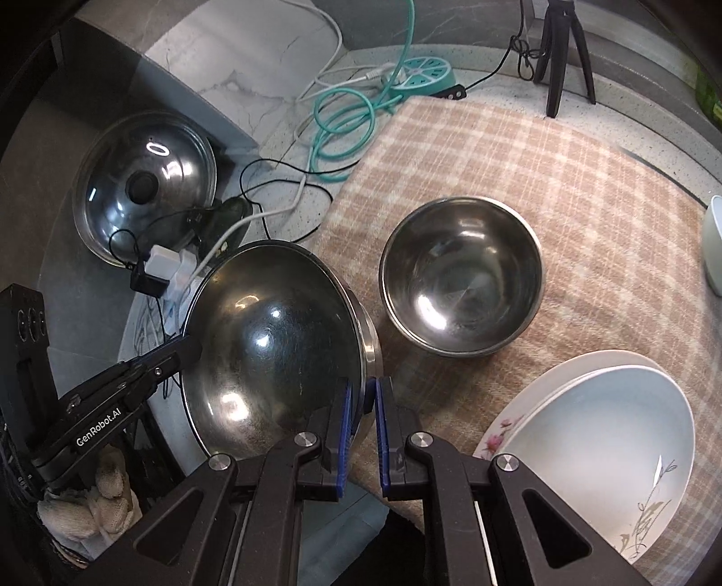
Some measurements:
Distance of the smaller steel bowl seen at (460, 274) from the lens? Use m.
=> about 0.202 m
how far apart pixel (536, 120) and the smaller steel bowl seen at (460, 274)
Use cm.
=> about 22.3 cm
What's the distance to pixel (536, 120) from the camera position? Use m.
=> about 0.210 m
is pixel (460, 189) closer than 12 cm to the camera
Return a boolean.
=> false
